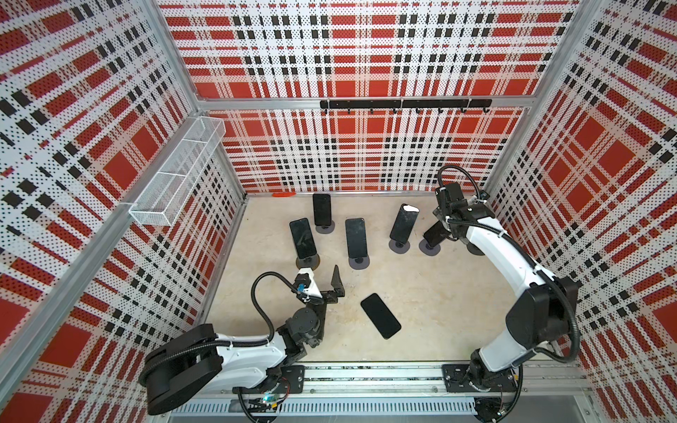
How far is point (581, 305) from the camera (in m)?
0.761
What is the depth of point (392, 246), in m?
1.046
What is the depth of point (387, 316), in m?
0.868
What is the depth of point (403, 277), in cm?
96.7
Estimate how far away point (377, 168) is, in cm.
119.5
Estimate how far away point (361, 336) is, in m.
0.828
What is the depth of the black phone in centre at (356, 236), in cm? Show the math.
Actual size ~ 13.7 cm
Opposite edges: (354, 217), (357, 255)
Apparent size = sqrt((357 - 354)**2 + (255 - 217)**2) = 38 px
Focal length ~ 260 px
Depth = focal length * actual size / apparent size = 260 * 13.7 / 38 = 93.7 cm
